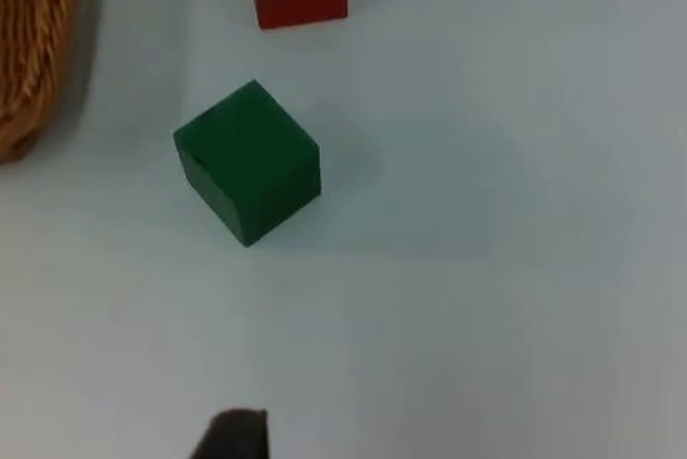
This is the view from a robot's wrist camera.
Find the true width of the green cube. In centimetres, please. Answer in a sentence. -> The span of the green cube from edge to edge is 5.9 cm.
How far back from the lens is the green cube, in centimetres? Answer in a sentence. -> The green cube sits 44.0 cm from the camera.
